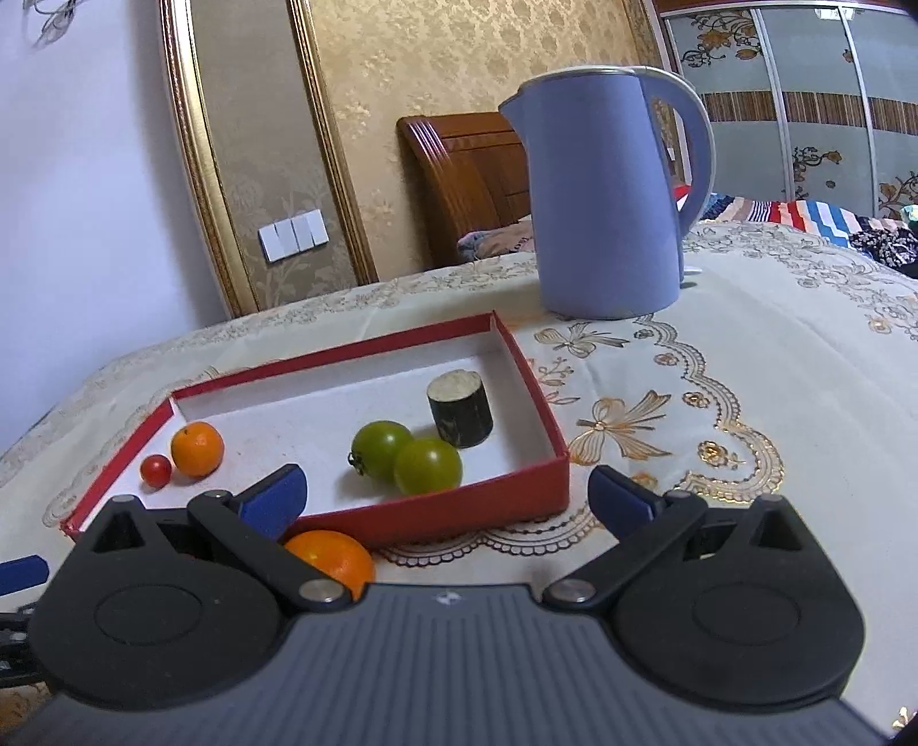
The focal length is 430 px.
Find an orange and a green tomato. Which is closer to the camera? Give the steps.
Orange: pixel (195, 446), depth ≈ 26.5 cm
Green tomato: pixel (428, 465), depth ≈ 19.9 cm
Compare the depths: 19.9 < 26.5
Answer: green tomato
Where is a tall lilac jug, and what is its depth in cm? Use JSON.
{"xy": [610, 229], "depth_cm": 34.2}
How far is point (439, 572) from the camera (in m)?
0.174
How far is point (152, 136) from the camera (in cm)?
76.8
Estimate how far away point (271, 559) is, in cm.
6.3
